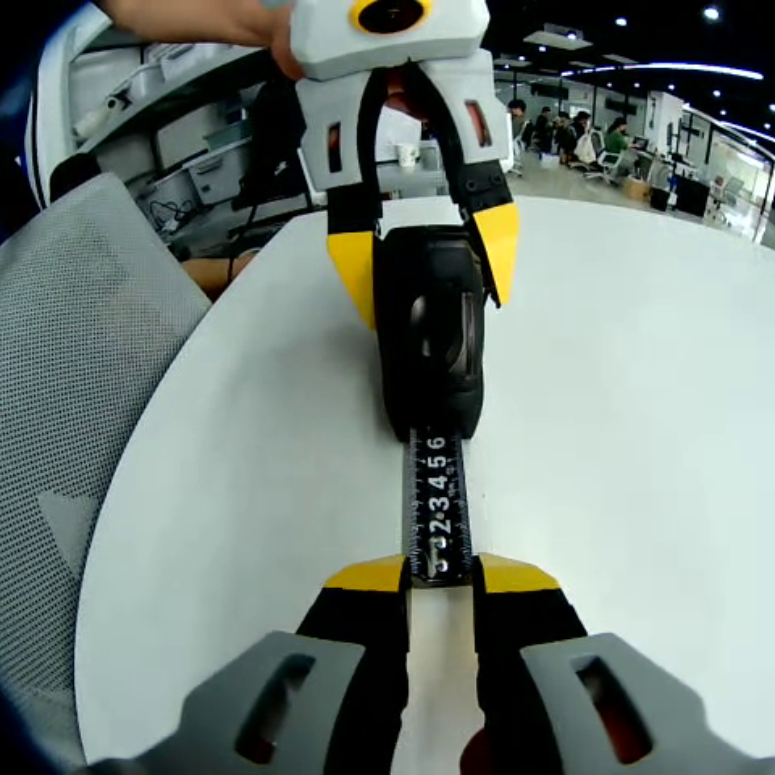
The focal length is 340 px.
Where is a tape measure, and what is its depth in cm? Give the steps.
Location: (436, 480)
Edges: (407, 510), (466, 505)
Size in the image = sqrt((466 - 407)^2 + (510 - 505)^2) = 59 px
True size ≈ 2.3 cm
Distance from the camera = focal length * true size / size in the image = 340 * 2.3 / 59 = 13.3 cm
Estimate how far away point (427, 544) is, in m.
0.116
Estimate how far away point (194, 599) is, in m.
0.109
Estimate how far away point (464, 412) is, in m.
0.147
